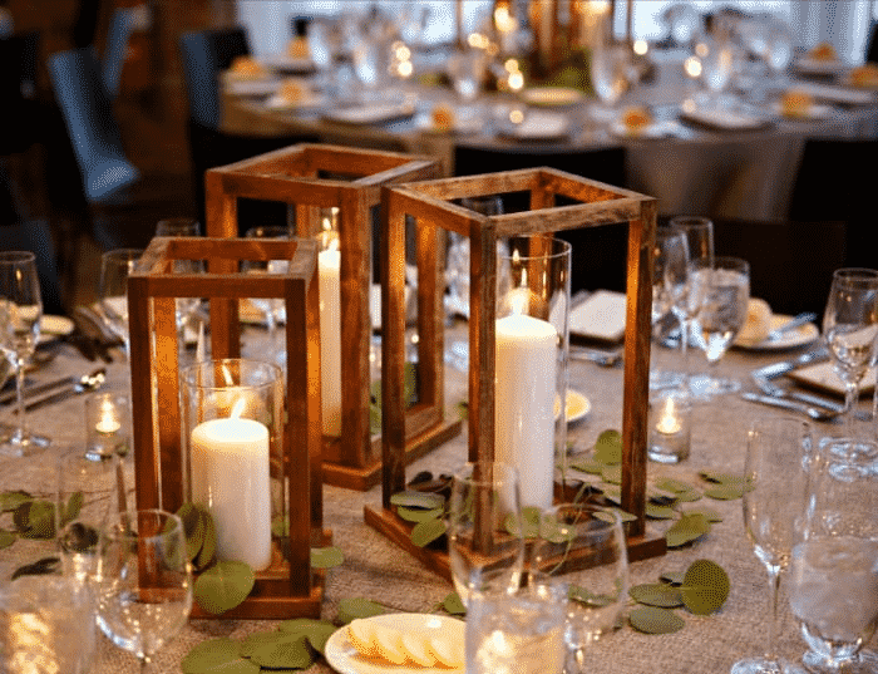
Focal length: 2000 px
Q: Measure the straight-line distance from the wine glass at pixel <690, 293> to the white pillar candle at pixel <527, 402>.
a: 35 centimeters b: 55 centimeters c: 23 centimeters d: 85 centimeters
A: b: 55 centimeters
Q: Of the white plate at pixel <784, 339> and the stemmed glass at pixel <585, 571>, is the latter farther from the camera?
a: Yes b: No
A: b: No
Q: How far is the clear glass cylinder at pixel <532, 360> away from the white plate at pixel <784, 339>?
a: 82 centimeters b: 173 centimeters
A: a: 82 centimeters
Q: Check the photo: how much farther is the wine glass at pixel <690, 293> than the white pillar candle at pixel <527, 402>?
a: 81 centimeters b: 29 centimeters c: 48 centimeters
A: c: 48 centimeters
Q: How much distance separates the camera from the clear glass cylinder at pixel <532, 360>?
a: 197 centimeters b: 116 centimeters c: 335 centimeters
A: a: 197 centimeters
